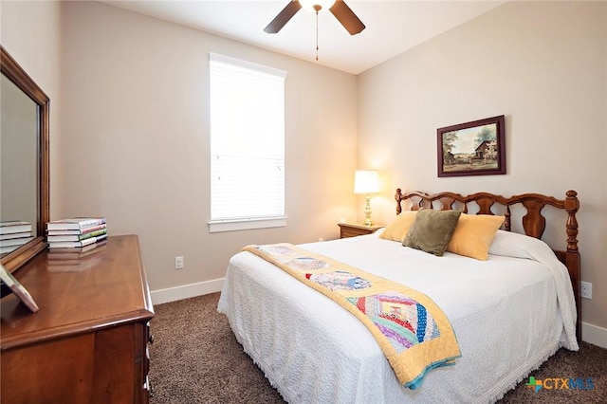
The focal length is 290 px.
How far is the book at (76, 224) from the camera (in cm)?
163.9
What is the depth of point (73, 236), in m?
1.631
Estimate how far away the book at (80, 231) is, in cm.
164.9
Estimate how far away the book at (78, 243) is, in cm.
164.2
